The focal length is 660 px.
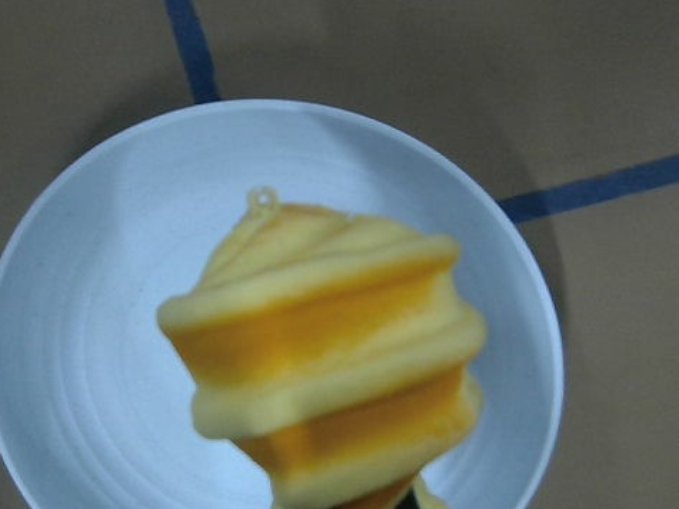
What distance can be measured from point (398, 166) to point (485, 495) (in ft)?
0.41

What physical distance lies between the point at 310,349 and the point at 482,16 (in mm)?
152

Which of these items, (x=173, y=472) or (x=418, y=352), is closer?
(x=418, y=352)

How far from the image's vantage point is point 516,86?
0.750ft

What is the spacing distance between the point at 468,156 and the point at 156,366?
14.0 cm

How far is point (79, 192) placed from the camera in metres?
0.21

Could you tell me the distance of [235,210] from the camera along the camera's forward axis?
9.32 inches

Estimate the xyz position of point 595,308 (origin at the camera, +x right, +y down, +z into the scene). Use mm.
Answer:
(94, 20, 251)

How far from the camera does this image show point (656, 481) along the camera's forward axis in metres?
0.27

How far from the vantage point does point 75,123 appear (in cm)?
23.0

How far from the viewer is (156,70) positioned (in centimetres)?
22.6

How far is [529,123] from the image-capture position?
0.23 m

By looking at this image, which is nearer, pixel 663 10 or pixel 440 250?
pixel 440 250

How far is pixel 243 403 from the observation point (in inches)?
4.46

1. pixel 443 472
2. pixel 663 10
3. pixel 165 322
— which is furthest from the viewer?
pixel 443 472

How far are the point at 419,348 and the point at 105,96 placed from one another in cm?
16.2

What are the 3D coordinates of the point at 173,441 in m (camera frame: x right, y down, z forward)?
(-0.066, 0.074, 0.261)

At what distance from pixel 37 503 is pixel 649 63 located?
10.40 inches

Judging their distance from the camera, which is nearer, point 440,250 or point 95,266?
point 440,250

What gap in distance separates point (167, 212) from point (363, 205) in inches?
2.75

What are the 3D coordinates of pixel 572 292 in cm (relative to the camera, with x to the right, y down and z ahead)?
(8.5, 1.4, 24.9)

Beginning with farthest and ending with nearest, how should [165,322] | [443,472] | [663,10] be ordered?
[443,472], [663,10], [165,322]

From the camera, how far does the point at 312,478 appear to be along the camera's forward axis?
0.12 metres
